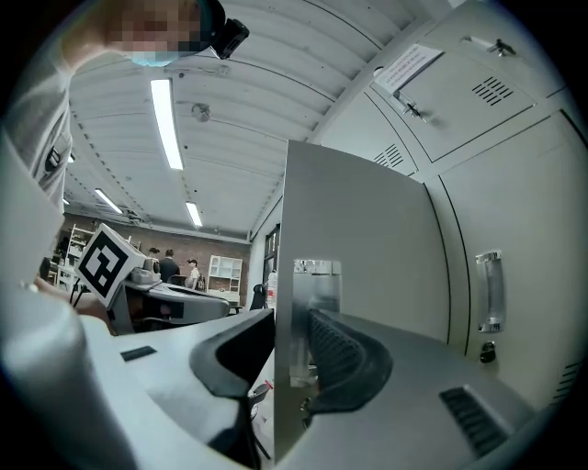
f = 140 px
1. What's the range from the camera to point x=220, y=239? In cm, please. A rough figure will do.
Roughly 412 centimeters.
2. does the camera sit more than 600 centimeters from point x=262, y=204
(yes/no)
No.
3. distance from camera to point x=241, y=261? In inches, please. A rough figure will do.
Roughly 165 inches.
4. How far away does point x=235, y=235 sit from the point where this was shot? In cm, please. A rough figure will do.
Roughly 435 centimeters.
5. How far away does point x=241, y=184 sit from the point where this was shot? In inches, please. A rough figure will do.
Roughly 94 inches.
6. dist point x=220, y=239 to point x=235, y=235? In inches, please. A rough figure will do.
Roughly 20 inches.
